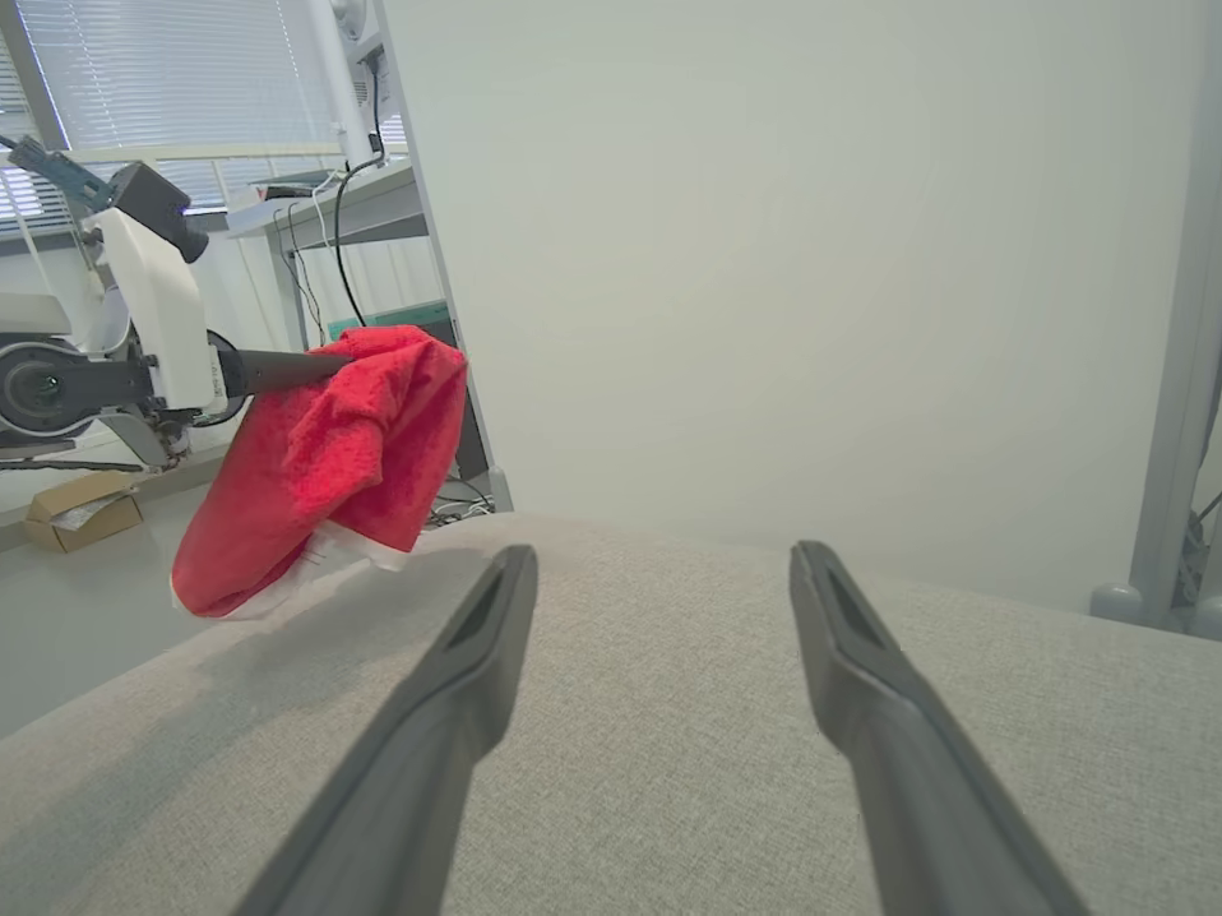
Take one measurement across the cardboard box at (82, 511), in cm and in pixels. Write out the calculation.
True span ≈ 32.1 cm
Edges: (26, 533), (130, 494)
Span in pixels = √((130 − 26)² + (533 − 494)²) = 111 px
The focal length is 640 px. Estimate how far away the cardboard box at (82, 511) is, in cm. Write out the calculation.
Distance = focal length × true span / span in pixels = 640 × 32.1 / 111 = 185.1 cm
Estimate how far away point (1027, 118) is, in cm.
48.7
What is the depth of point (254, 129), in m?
2.24
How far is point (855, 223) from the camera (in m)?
0.60
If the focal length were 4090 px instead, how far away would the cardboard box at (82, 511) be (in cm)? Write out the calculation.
Distance = focal length × true span / span in pixels = 4090 × 32.1 / 111 = 1182.8 cm
